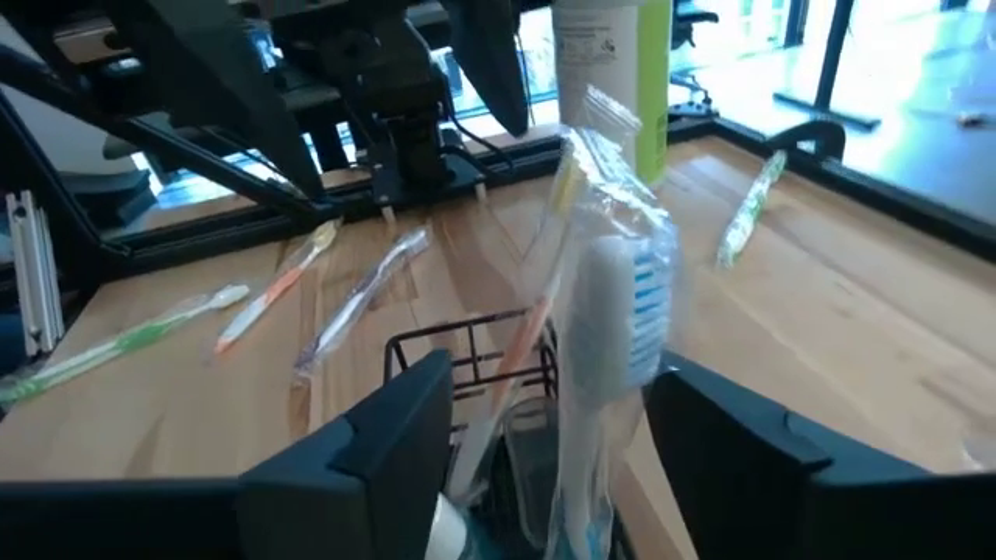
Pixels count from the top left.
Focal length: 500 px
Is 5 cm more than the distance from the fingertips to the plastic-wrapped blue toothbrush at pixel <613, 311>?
Yep
